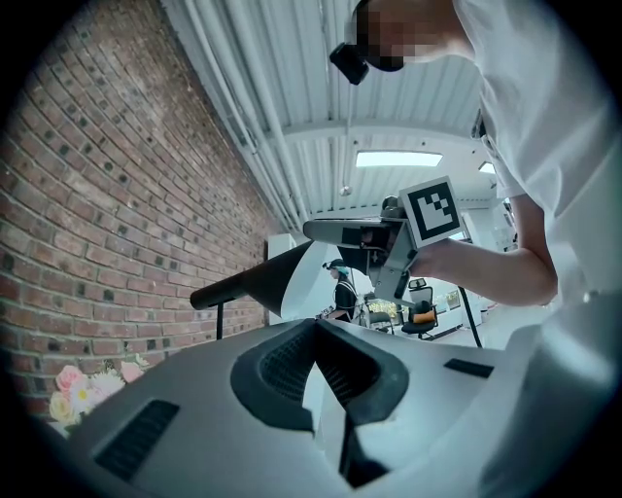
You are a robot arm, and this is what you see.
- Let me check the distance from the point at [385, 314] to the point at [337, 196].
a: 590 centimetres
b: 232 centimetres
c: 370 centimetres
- b: 232 centimetres
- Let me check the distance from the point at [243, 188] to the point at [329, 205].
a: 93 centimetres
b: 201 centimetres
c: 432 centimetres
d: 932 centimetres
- b: 201 centimetres
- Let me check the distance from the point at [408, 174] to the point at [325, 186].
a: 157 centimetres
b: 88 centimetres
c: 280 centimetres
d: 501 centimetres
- a: 157 centimetres
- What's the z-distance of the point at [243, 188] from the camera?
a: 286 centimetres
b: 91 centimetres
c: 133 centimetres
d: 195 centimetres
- c: 133 centimetres
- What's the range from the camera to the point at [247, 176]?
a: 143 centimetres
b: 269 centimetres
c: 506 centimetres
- a: 143 centimetres
